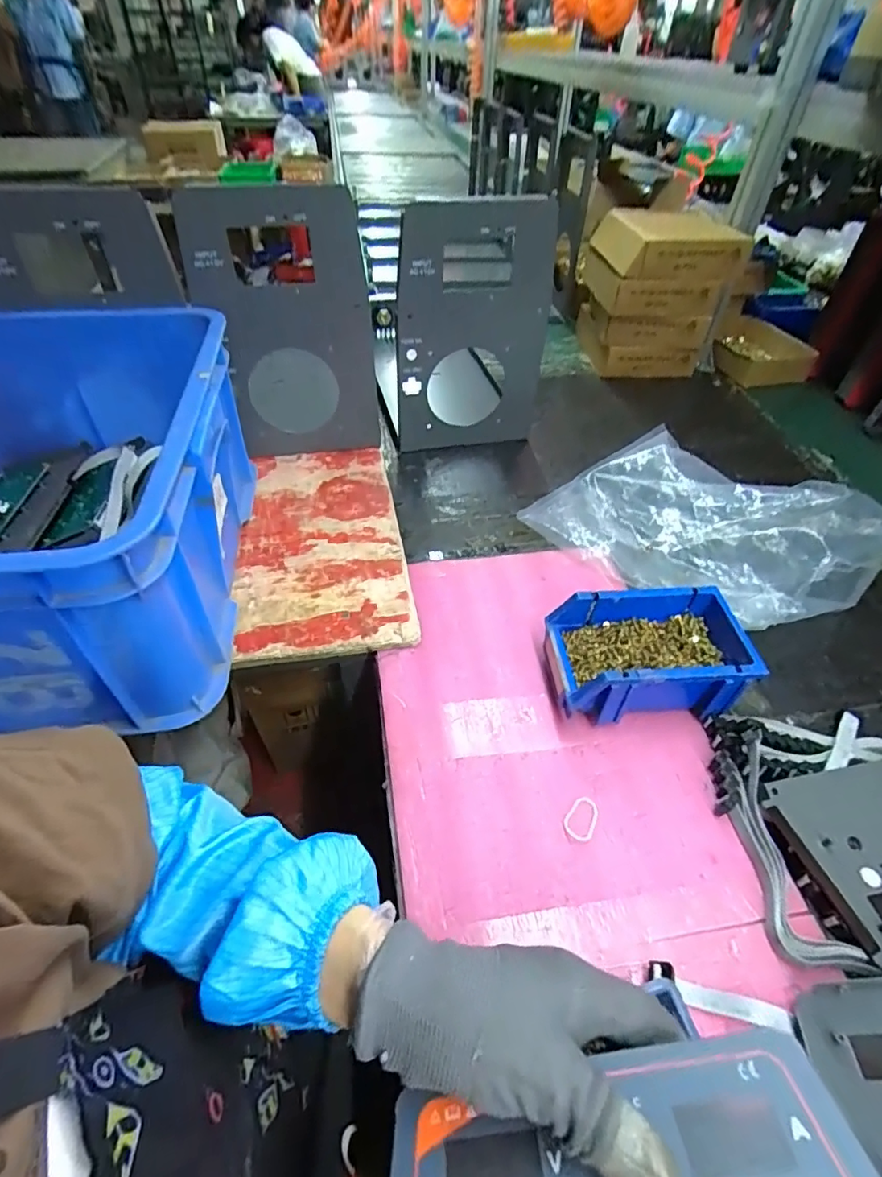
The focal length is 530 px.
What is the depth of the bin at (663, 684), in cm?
48.1
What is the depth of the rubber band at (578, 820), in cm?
41.6
